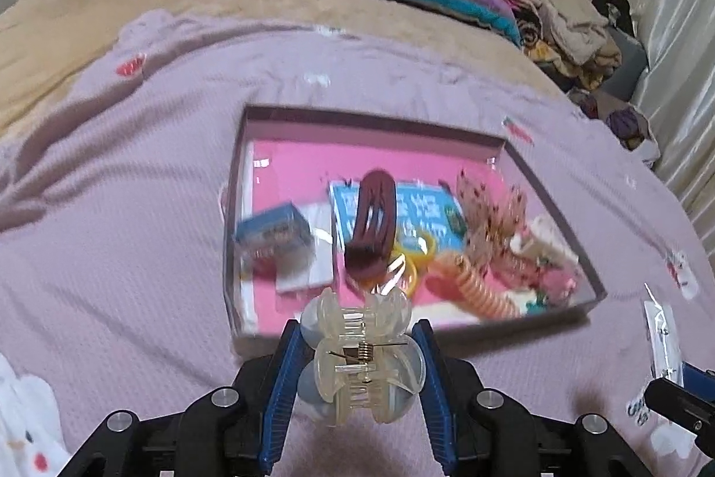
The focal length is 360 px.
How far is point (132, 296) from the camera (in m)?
0.198
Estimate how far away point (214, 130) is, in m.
0.306
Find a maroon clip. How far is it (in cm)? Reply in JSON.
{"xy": [367, 254], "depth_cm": 23.8}
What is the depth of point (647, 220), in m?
0.443
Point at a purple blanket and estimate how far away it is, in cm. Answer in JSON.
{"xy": [80, 261], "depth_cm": 20.1}
